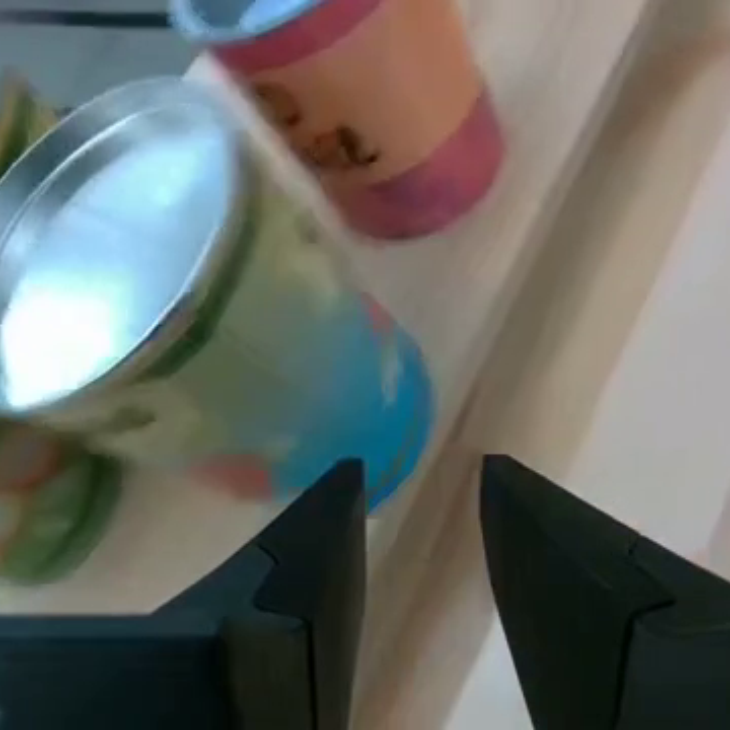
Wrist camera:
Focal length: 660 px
[request] Is the blue-green can at [193, 305] leftward or rightward of the gripper?
[reply] left
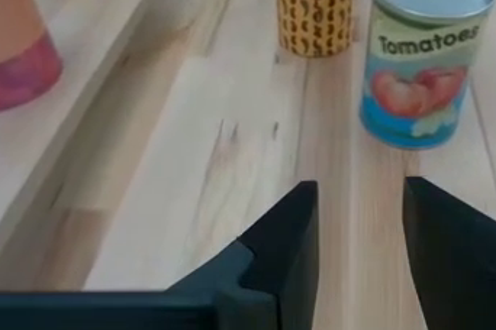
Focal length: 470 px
[request] Is the tomato can leftward or rightward of the gripper?
[reply] right
